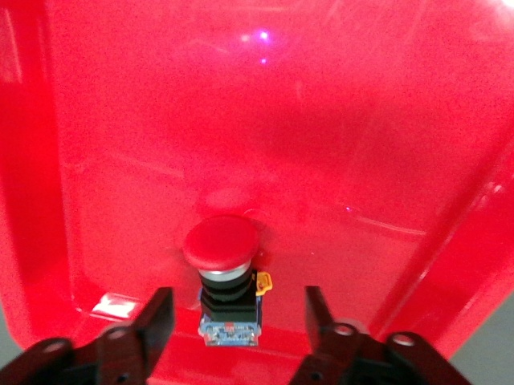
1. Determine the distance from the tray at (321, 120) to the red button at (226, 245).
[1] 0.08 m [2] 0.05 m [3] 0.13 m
[1] 0.08 m
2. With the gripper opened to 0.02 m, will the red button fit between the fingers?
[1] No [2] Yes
[1] No
